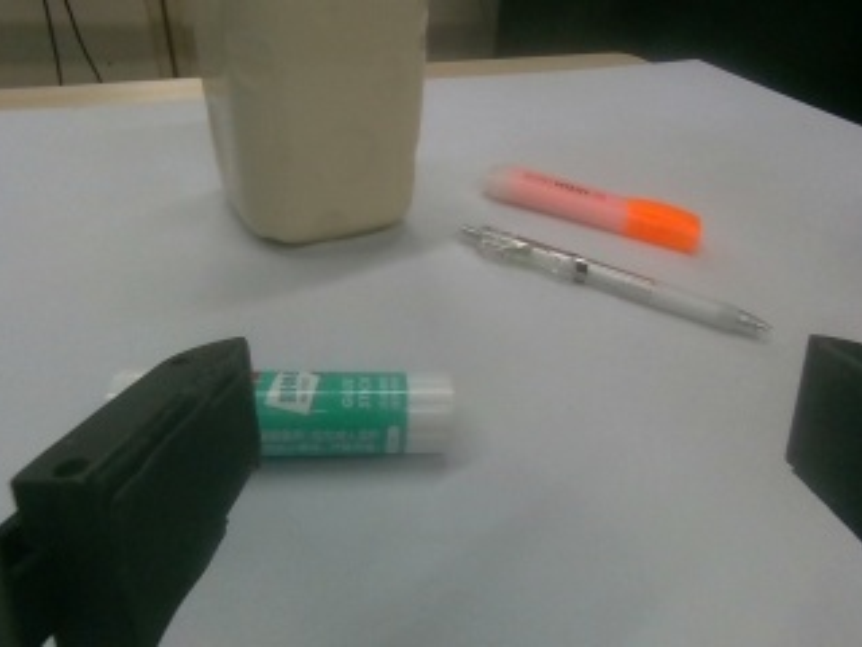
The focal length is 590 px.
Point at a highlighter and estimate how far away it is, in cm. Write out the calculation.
Location: (650, 222)
Endpoints: (489, 181), (698, 233)
Apparent span = √((698 - 489)² + (233 - 181)²) = 215 px
Actual span ≈ 11.5 cm
Depth = focal length · actual span / apparent span = 590 · 11.5 / 215 = 31.6 cm
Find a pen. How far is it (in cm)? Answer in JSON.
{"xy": [499, 246], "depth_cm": 27.7}
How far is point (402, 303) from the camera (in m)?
0.244
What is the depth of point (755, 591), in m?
0.165
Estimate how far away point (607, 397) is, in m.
0.217
